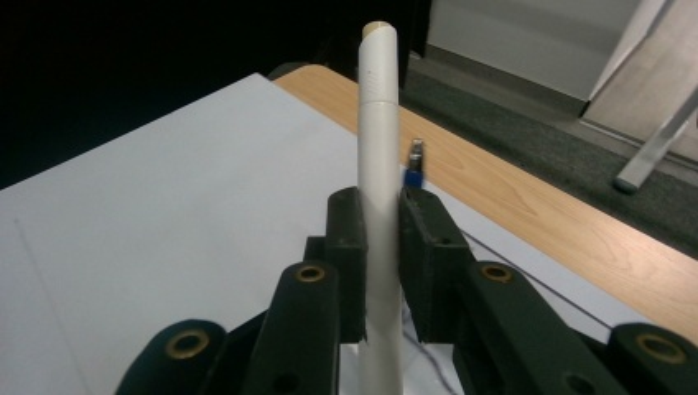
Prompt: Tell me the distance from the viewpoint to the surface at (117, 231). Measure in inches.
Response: 12.2 inches

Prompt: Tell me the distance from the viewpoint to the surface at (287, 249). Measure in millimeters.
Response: 295 millimeters

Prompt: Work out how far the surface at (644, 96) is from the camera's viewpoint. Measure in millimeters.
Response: 1565 millimeters

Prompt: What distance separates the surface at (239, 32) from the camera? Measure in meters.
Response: 1.096 meters

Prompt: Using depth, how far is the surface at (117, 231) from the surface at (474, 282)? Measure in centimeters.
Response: 33.2 centimeters

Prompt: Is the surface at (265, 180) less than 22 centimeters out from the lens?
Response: no

